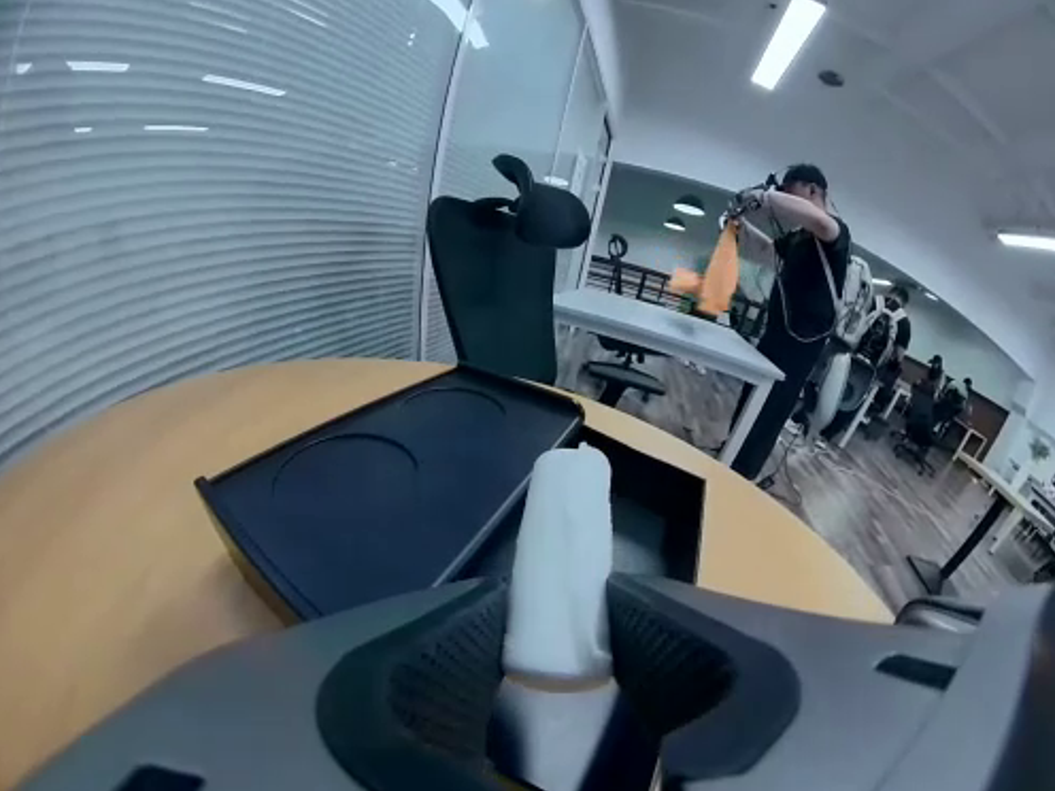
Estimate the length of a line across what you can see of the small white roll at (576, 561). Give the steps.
Real span ≈ 3.2 cm
Opposite edges: (515, 561), (611, 561)
Span in pixels = 611 − 515 = 96 px
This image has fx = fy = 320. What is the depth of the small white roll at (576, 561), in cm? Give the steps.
Distance from the camera = focal length × real span ÷ span in pixels = 320 × 3.2 ÷ 96 = 10.7 cm
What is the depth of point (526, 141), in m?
1.14
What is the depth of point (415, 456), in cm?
18.6
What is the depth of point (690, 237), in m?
3.89
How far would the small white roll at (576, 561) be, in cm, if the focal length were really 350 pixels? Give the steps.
Distance from the camera = focal length × real span ÷ span in pixels = 350 × 3.2 ÷ 96 = 11.7 cm
